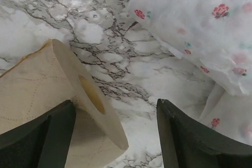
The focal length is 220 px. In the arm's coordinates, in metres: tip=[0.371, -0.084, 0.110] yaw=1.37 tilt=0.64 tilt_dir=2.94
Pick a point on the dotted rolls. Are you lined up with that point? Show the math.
Dotted rolls: at (226, 5)
Spot straight below the gripper: (118, 73)
Gap right in the image ≈ 0.067 m
Gap up in the image ≈ 0.063 m
Image right, in the arm's axes = (cos(yaw), sin(yaw)) = (cos(1.37), sin(1.37)) = (0.199, 0.980)
Image up, in the arm's axes = (-sin(yaw), cos(yaw)) = (-0.980, 0.199)
Move = gap right × image right + gap up × image up = 0.067 × (0.199, 0.980) + 0.063 × (-0.980, 0.199) = (-0.048, 0.078) m
Target = tip + move = (0.371, -0.084) + (-0.048, 0.078) = (0.323, -0.006) m
Distance to move = √((-0.048)² + 0.078²) = 0.092 m
Lined up (within 0.02 m)? 0.092 ≥ 0.02, so no
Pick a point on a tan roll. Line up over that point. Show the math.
Tan roll: at (27, 102)
Spot straight below the gripper: (118, 73)
Gap right in the image ≈ -0.061 m
Gap up in the image ≈ 0.000 m
Image right, in the arm's axes = (cos(yaw), sin(yaw)) = (cos(1.37), sin(1.37)) = (0.199, 0.980)
Image up, in the arm's axes = (-sin(yaw), cos(yaw)) = (-0.980, 0.199)
Move = gap right × image right + gap up × image up = -0.061 × (0.199, 0.980) + 0.000 × (-0.980, 0.199) = (-0.012, -0.060) m
Target = tip + move = (0.371, -0.084) + (-0.012, -0.060) = (0.359, -0.144) m
Distance to move = √((-0.012)² + (-0.060)²) = 0.061 m
Lined up before the move (within 0.02 m)? 0.061 ≥ 0.02, so no
